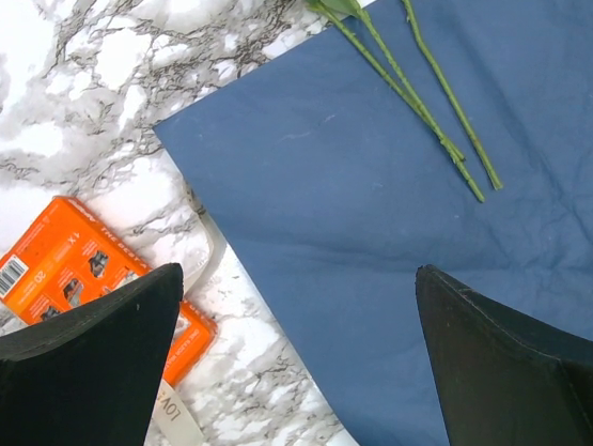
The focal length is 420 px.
**If you measured straight from pixel (58, 308) to pixel (253, 66) with a ruler, what would you get?**
0.265 metres

**Work out how far pixel (236, 311) is from the camera's viewpoint.**
0.375 metres

**Is the camera more than 0.88 metres away from pixel (253, 66)?**
no

**So how far away from us is pixel (500, 276) in this picture?**
0.357 metres

